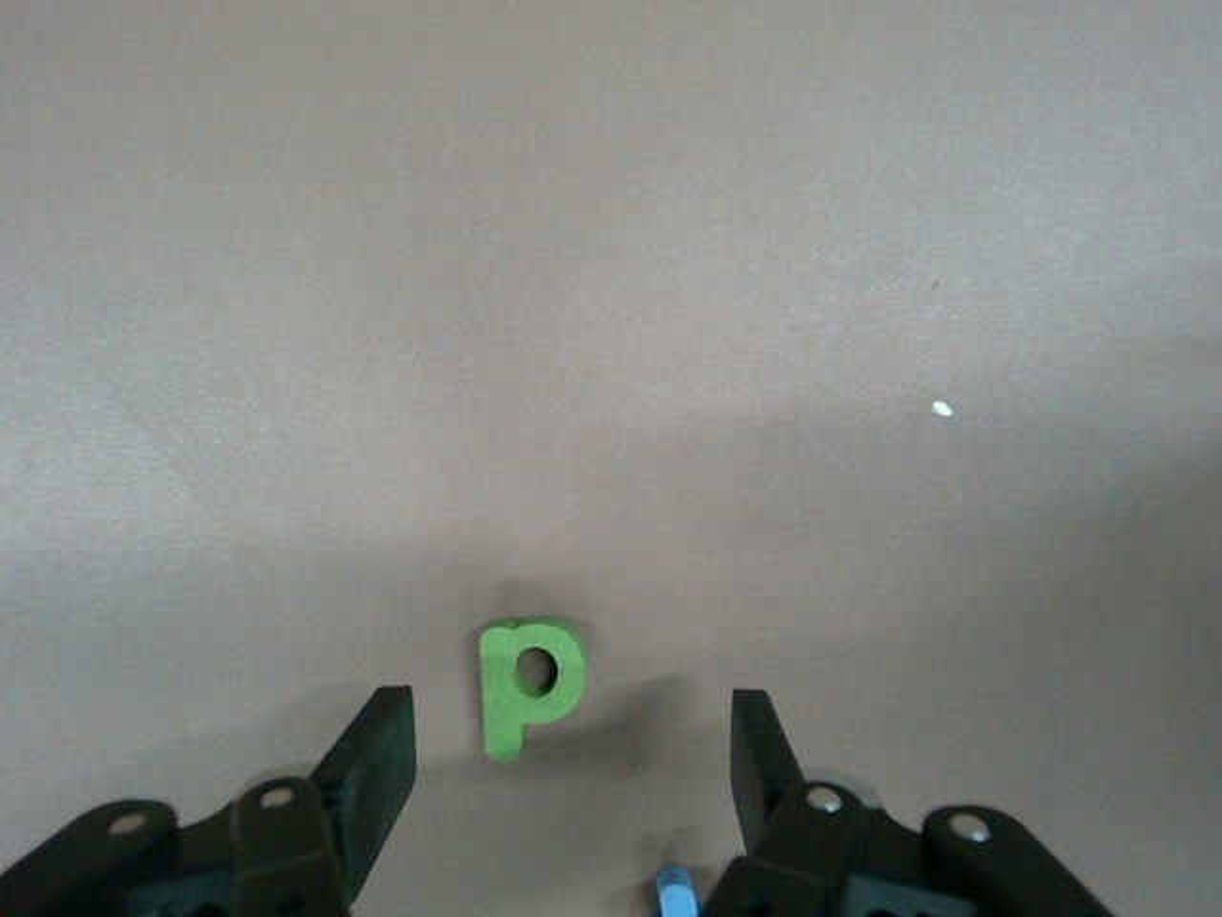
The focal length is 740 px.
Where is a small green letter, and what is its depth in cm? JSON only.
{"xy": [516, 705], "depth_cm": 17.4}
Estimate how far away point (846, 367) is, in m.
0.183
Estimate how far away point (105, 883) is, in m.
0.093
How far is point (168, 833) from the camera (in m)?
0.104
